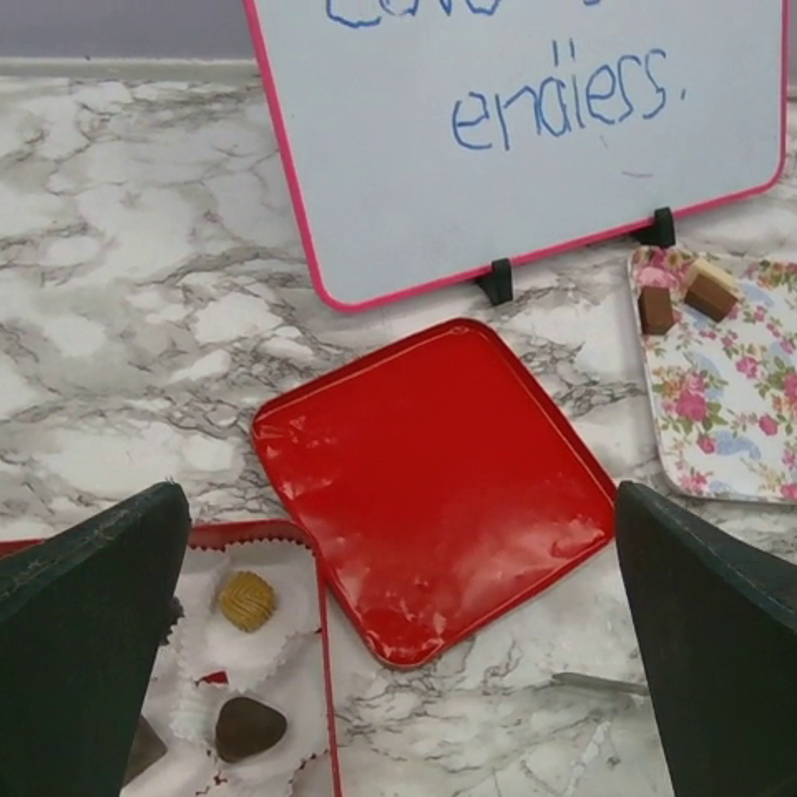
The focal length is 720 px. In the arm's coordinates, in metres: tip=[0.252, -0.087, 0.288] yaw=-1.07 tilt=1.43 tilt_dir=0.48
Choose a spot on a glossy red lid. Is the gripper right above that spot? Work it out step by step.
Glossy red lid: at (439, 477)
Where the gripper would land: (336, 716)
Gap right in the image ≈ 0.055 m
Gap up in the image ≈ 0.140 m
Image right, in the arm's axes = (cos(yaw), sin(yaw)) = (cos(-1.07), sin(-1.07)) = (0.480, -0.877)
Image up, in the arm's axes = (-sin(yaw), cos(yaw)) = (0.877, 0.480)
Move = gap right × image right + gap up × image up = 0.055 × (0.480, -0.877) + 0.140 × (0.877, 0.480) = (0.149, 0.019) m
Target = tip + move = (0.252, -0.087) + (0.149, 0.019) = (0.401, -0.068) m
Distance to move = √(0.149² + 0.019²) = 0.150 m
Lined up (within 0.02 m)? 0.150 ≥ 0.02, so no
